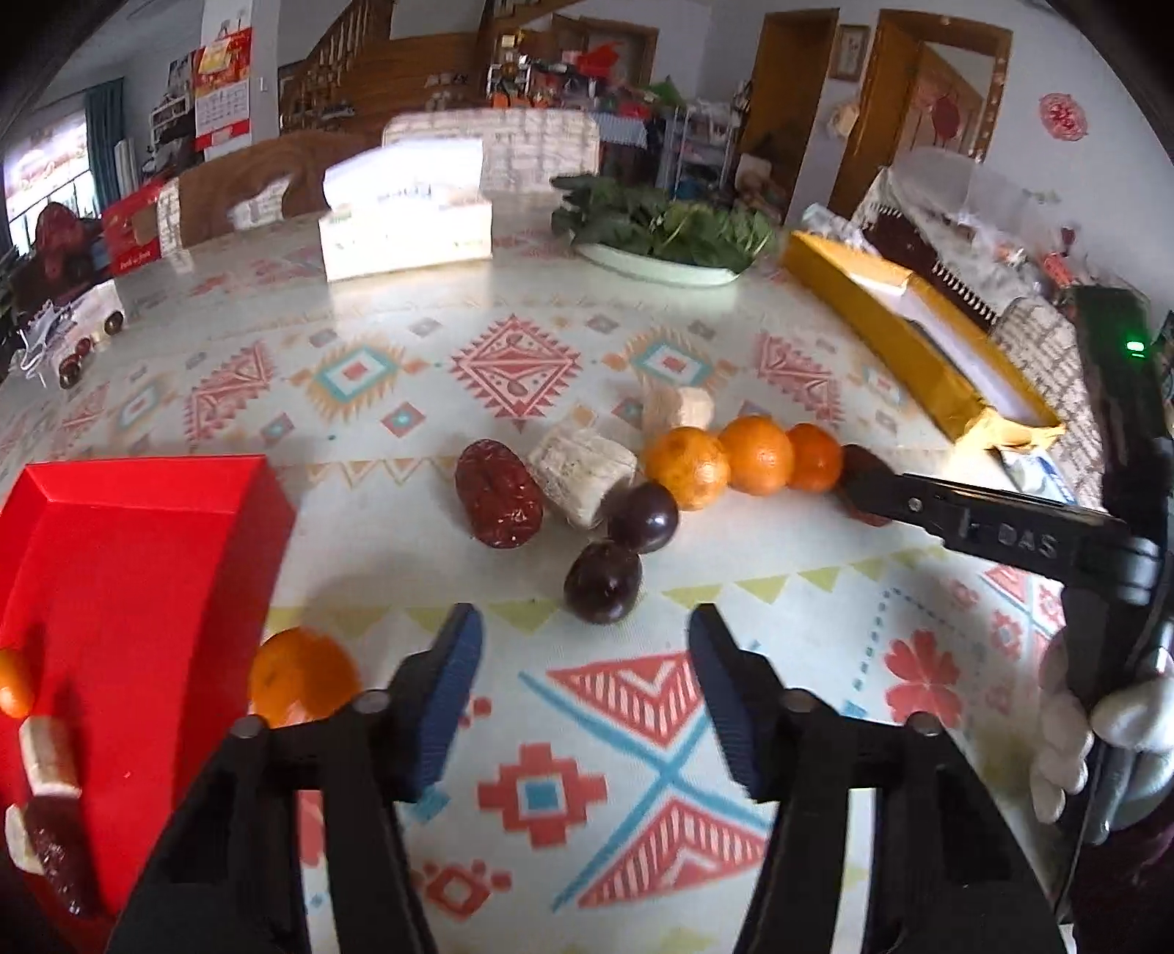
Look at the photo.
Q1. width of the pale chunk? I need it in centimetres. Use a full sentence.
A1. A gripper closing on the pale chunk needs an opening of about 3.1 cm.

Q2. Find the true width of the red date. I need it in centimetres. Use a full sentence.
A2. The true width of the red date is 2.6 cm.

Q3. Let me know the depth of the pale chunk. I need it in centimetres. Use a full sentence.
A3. The pale chunk has a depth from the camera of 15.3 cm.

